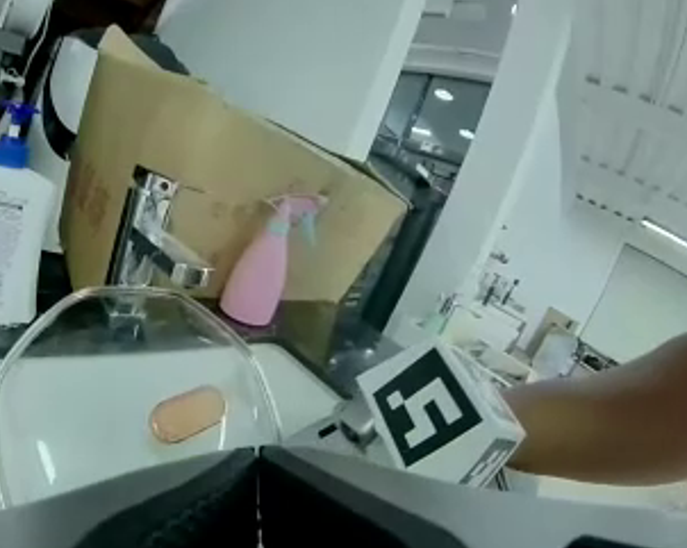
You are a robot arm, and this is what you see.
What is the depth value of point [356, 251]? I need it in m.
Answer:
Roughly 0.742 m.
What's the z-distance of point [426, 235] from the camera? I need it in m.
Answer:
Roughly 1.817 m.
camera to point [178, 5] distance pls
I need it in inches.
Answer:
Roughly 63.1 in.
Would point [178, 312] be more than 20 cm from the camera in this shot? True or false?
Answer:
True.
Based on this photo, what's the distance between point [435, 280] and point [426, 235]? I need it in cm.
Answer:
Roughly 27.4 cm.
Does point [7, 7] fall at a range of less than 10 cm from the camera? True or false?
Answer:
False.
